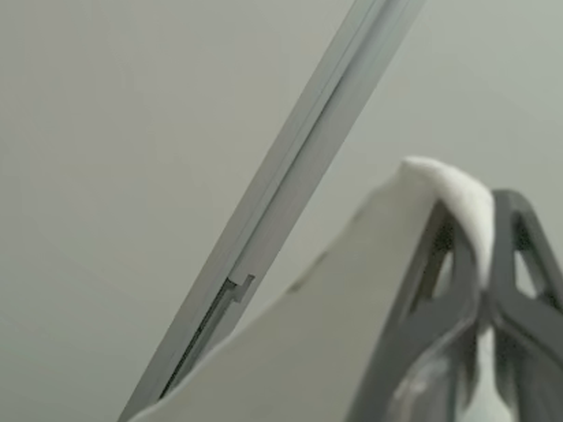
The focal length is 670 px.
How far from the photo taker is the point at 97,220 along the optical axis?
0.717 m

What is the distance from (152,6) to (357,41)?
8.13 inches

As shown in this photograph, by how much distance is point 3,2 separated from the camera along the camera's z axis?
2.062 feet

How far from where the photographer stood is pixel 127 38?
0.667 meters

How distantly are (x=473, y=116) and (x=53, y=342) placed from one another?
50.8 centimetres

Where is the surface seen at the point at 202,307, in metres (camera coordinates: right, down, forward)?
(-0.077, 0.103, 0.791)

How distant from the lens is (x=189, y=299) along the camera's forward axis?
780 millimetres

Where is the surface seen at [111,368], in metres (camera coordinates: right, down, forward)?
(-0.163, 0.158, 0.777)

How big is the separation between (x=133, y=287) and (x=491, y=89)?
460mm

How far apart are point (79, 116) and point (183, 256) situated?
173mm

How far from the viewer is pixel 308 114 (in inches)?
29.59

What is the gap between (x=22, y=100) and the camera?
0.659 metres

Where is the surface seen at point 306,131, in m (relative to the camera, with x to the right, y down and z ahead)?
(0.029, -0.087, 0.758)

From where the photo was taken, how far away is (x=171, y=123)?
70.7 centimetres

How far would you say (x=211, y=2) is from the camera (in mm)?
677

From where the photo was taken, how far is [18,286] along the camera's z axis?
717mm
